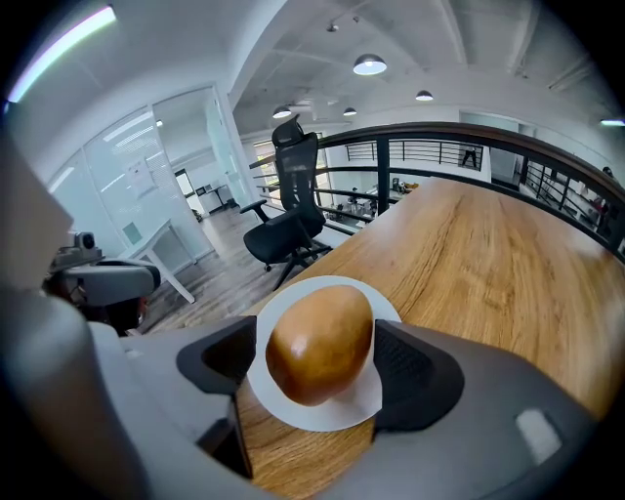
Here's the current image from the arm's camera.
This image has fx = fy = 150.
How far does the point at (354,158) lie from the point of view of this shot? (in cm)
The depth of the point at (354,158) is 555 centimeters.
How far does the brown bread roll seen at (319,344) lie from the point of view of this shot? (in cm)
The depth of the brown bread roll seen at (319,344) is 7 centimeters.
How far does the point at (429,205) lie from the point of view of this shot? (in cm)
The depth of the point at (429,205) is 29 centimeters.
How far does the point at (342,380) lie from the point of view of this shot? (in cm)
The depth of the point at (342,380) is 6 centimeters.
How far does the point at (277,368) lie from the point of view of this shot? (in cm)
The depth of the point at (277,368) is 7 centimeters.
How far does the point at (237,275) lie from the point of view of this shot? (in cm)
The depth of the point at (237,275) is 144 centimeters.
